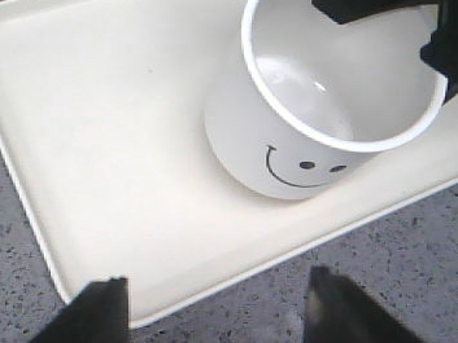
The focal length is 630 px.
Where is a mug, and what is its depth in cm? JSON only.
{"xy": [315, 95], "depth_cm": 35.9}
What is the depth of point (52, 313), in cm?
31.0
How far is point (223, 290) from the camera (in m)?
0.327
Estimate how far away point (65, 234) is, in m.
0.329
